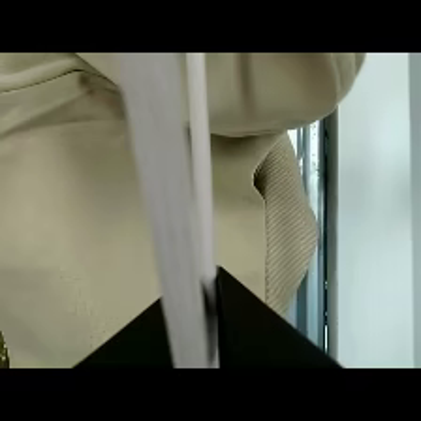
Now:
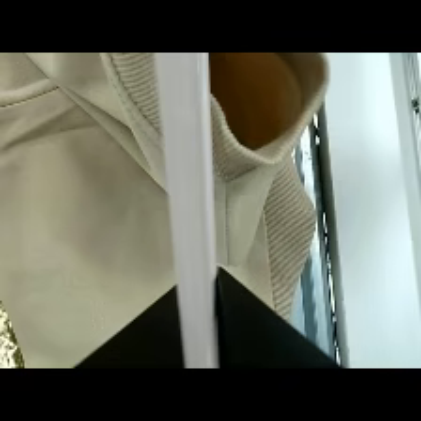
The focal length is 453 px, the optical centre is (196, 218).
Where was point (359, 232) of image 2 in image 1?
[360, 248]
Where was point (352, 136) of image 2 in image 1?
[362, 150]
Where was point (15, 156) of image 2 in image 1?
[15, 147]
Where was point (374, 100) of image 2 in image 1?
[388, 114]
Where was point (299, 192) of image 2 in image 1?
[304, 205]
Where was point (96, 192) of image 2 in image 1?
[97, 190]
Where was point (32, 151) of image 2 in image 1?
[33, 142]
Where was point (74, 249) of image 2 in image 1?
[70, 247]
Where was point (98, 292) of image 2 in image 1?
[92, 292]
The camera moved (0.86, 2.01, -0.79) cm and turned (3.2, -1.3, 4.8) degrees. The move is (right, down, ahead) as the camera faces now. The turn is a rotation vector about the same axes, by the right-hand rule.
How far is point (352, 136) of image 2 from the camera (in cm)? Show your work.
Match in image 1: (362, 150)
Lens distortion: small
Without the rotation = (362, 150) rotated by (-3.2, 1.3, -4.8) degrees = (367, 161)
Shift in y = 161 - 136 = 25 px
Pixels from centre = 161 - 218 = -57 px
Depth = (focal length * move down - pixels from centre * move ahead) / shift = (453 * 2.01 - (-57) * (-0.79)) / 25 = (910.53 - 45.03) / 25 = 865.5 / 25 = 34.6 cm
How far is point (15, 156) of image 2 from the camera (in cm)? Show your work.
Match in image 1: (15, 147)
Lens distortion: small
Without the rotation = (15, 147) rotated by (-3.2, 1.3, -4.8) degrees = (24, 188)
Shift in y = 188 - 156 = 32 px
Pixels from centre = 188 - 218 = -30 px
Depth = (focal length * move down - pixels from centre * move ahead) / shift = (453 * 2.01 - (-30) * (-0.79)) / 32 = (910.53 - 23.7) / 32 = 886.83 / 32 = 27.7 cm
